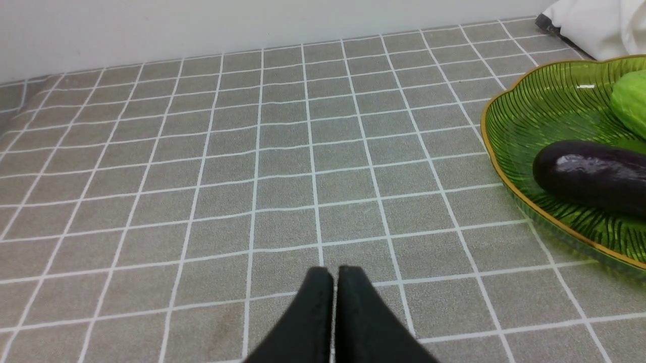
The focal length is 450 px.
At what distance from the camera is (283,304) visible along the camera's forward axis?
26.7cm

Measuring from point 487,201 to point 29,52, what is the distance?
499mm

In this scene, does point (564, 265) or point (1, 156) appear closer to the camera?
point (564, 265)

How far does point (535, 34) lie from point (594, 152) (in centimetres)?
27.4

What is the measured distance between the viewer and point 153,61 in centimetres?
52.1

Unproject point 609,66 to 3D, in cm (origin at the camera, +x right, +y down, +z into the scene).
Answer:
(23.1, -9.8, 37.1)

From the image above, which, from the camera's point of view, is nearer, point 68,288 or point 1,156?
point 68,288

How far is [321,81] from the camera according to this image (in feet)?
1.501

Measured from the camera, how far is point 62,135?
0.417 m

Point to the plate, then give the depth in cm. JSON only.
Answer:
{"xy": [545, 100], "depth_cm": 38.1}

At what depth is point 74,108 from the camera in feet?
1.487

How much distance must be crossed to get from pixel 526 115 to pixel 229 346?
0.288 meters

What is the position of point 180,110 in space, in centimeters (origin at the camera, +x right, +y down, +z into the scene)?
(-13.7, -7.4, 43.6)

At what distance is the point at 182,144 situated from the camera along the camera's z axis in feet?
1.290

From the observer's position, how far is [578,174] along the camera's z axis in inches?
10.91

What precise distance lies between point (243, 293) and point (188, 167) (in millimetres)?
138

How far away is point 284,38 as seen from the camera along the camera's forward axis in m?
0.520

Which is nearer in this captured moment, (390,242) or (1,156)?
(390,242)
